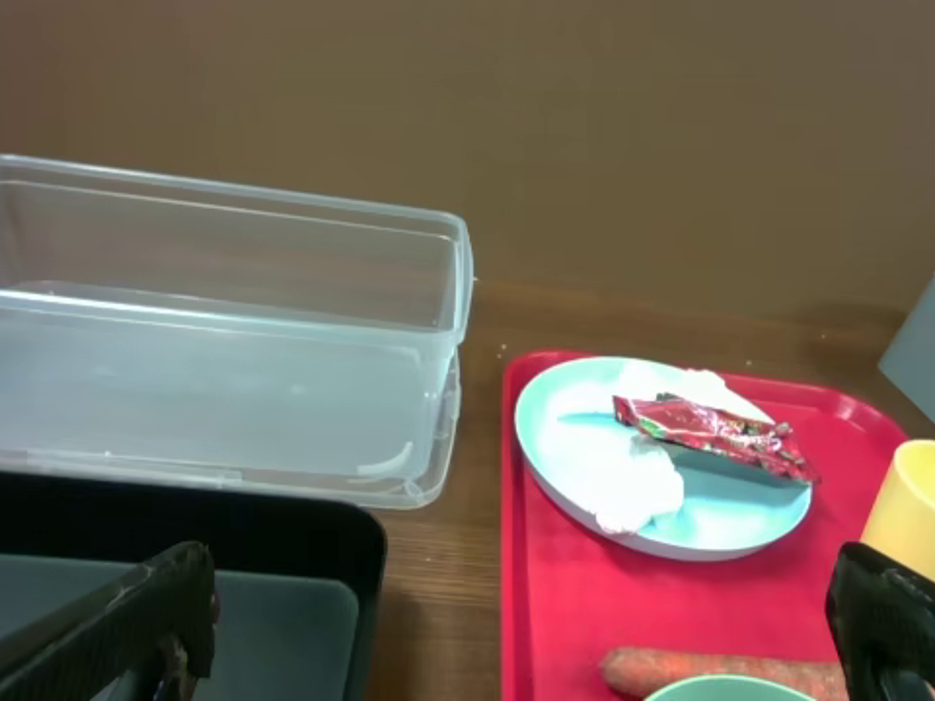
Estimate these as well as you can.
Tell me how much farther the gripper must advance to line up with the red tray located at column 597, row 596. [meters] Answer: 0.152
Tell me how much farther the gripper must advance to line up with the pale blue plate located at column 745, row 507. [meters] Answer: 0.224
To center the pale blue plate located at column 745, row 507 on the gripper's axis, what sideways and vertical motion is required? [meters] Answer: 0.129 to the right and 0.174 down
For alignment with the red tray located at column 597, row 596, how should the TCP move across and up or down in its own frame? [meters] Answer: 0.035 to the right and 0.169 down
